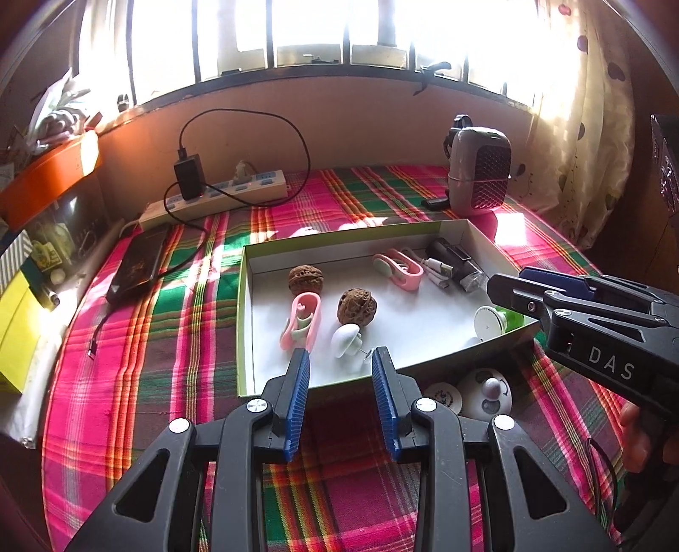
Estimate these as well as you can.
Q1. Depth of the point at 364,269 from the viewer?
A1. 25 centimetres

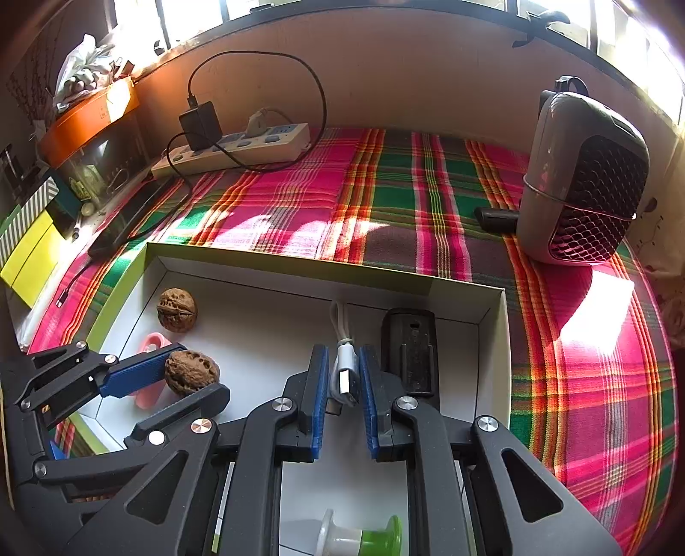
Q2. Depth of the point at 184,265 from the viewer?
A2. 17 centimetres

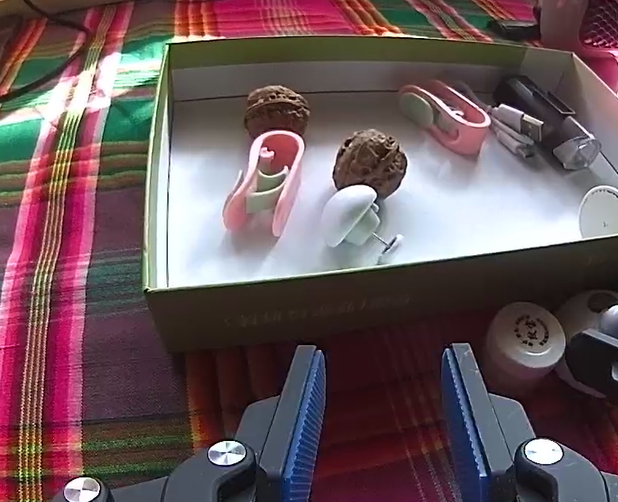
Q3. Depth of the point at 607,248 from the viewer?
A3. 16 centimetres

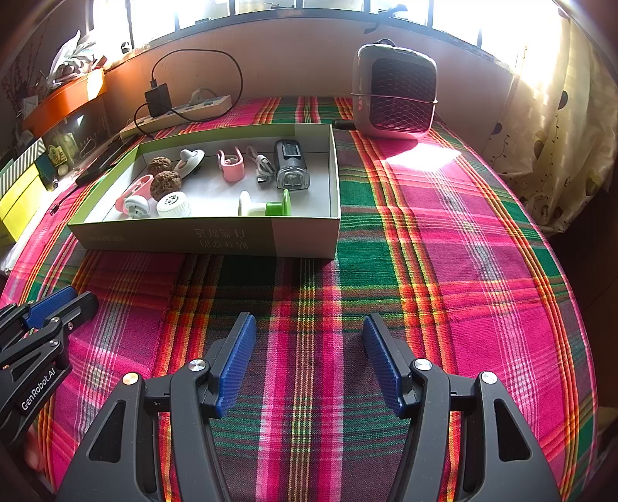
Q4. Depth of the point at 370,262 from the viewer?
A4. 15 centimetres

